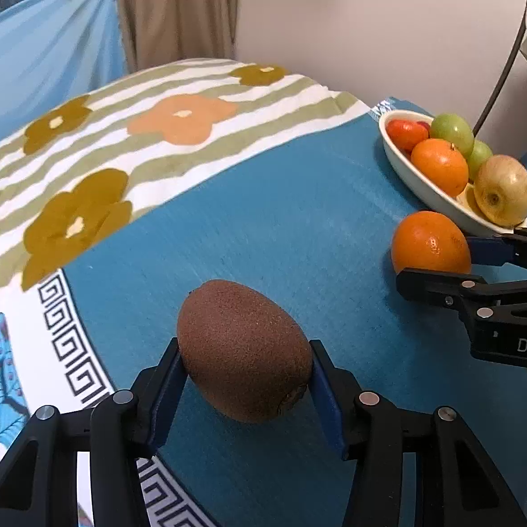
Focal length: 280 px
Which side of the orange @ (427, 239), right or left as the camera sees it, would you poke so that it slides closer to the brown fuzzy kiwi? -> right
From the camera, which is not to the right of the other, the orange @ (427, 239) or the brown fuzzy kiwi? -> the brown fuzzy kiwi
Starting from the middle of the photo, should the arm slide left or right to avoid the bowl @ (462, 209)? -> left
